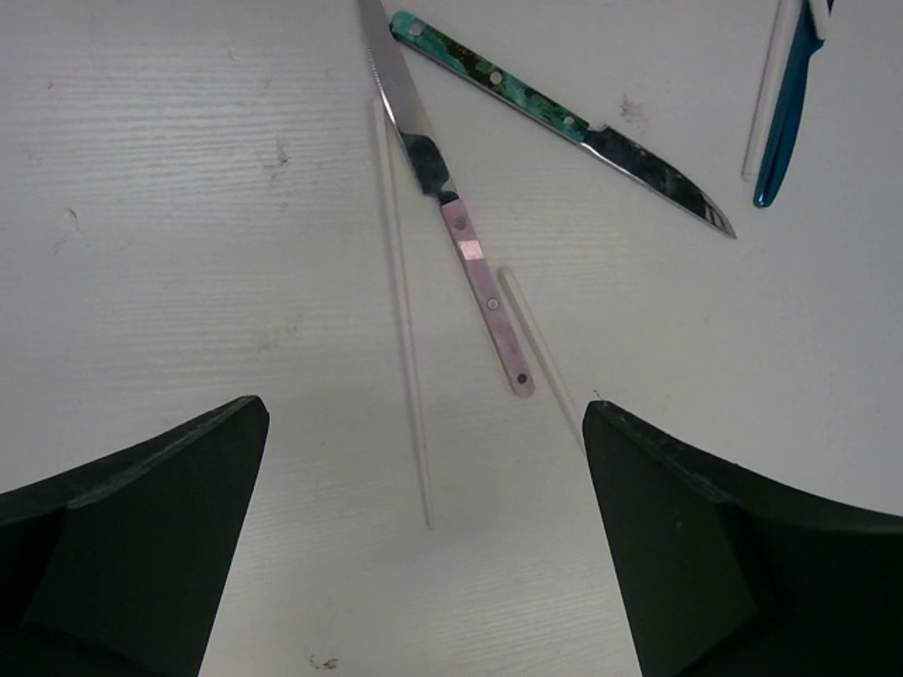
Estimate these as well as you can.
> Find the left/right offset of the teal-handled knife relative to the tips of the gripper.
right: 91 mm
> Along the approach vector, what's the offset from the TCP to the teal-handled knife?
200 mm
